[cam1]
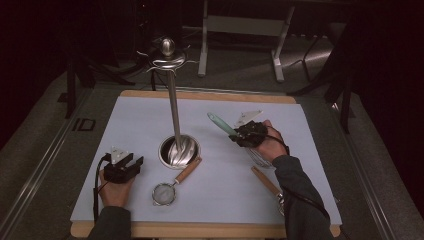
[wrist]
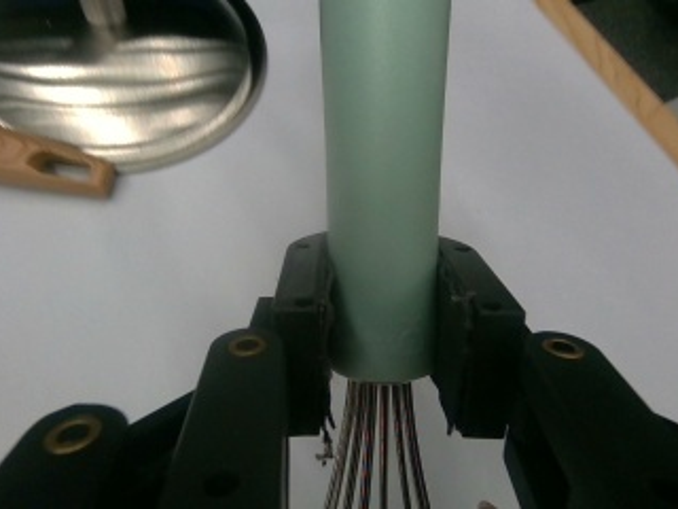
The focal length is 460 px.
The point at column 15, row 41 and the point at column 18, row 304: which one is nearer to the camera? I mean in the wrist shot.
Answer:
The point at column 18, row 304.
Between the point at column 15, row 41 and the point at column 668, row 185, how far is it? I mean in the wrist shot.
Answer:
352 mm.
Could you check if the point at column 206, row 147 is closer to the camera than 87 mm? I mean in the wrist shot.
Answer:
No.
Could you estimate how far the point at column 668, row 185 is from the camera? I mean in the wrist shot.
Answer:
269 mm.
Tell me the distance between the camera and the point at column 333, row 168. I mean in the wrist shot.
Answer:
89 mm.
